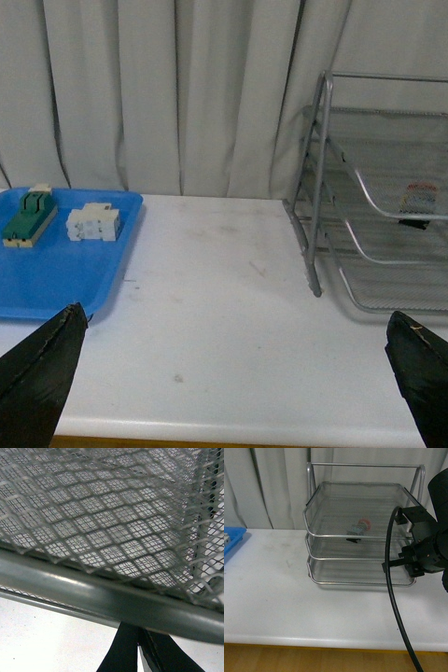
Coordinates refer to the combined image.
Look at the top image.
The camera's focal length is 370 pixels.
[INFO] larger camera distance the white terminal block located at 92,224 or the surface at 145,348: the white terminal block located at 92,224
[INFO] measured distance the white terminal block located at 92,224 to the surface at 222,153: 11 inches
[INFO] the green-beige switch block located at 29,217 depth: 23 inches
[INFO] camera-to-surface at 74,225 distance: 23 inches
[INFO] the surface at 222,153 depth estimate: 28 inches
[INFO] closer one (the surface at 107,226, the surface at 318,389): the surface at 318,389
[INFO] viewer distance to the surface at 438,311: 19 inches
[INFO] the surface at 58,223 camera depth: 25 inches
